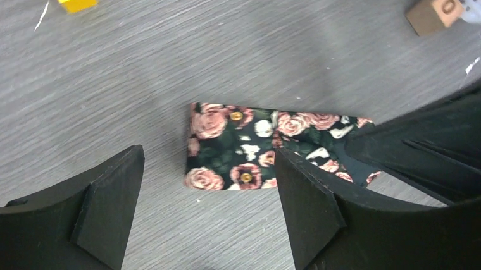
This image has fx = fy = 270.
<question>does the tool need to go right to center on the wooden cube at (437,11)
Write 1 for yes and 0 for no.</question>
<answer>1</answer>
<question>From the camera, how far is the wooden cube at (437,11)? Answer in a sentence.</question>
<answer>The camera sees the wooden cube at (437,11) at a depth of 10.4 inches.</answer>
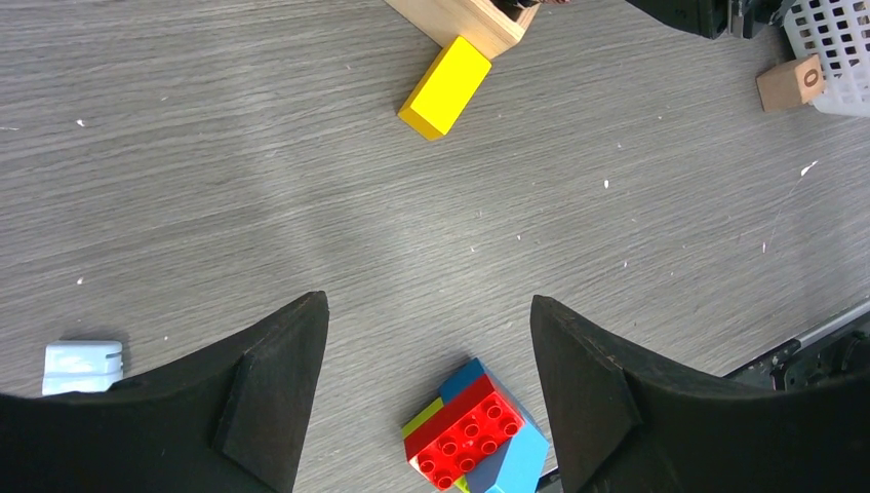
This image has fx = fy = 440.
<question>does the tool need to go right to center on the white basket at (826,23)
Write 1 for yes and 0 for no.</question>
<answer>1</answer>
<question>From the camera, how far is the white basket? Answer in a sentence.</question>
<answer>The camera sees the white basket at a depth of 13.0 inches.</answer>
